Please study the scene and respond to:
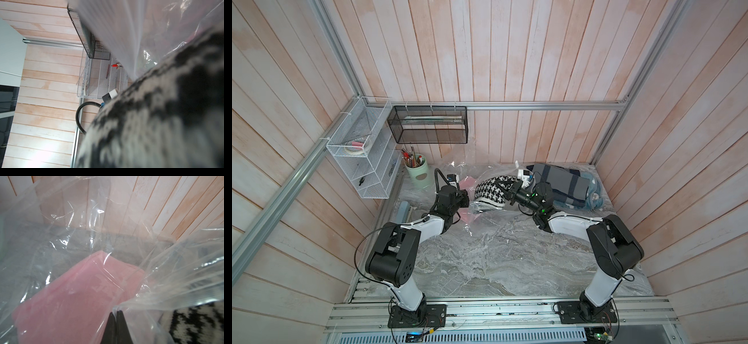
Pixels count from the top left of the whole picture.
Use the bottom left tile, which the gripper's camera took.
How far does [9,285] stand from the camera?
0.633 ft

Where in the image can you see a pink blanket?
[78, 299]

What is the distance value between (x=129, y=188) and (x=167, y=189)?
0.13 metres

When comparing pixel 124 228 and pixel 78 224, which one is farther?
pixel 124 228

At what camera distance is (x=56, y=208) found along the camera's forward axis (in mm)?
305

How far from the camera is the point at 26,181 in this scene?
255 millimetres

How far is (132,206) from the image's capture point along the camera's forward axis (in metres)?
0.33

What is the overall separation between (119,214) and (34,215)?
274 mm

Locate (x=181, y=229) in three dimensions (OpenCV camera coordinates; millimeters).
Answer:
(336, -139, 440)

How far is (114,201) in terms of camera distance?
0.31 metres

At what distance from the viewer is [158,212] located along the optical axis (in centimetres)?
36.3

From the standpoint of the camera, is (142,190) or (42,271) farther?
(142,190)

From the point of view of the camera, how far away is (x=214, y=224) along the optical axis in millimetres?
446

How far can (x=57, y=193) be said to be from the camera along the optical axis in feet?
0.92

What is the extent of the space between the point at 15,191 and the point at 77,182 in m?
0.16

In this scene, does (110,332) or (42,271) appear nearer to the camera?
(110,332)

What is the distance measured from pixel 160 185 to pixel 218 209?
327mm

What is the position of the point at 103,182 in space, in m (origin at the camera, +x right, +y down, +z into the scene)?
(-0.023, -0.209, 0.275)
